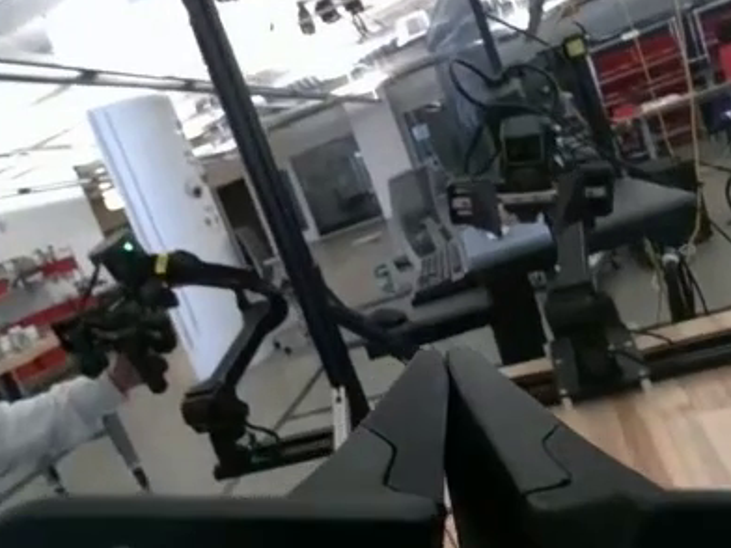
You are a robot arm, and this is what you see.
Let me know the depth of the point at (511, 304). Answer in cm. 129 centimeters
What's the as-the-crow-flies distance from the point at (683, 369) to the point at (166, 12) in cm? 391 centimeters
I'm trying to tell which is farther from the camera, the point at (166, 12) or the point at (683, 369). the point at (166, 12)
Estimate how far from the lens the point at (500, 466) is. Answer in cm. 7 centimeters
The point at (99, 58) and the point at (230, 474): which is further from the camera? the point at (99, 58)
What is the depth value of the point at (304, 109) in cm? 509 centimeters
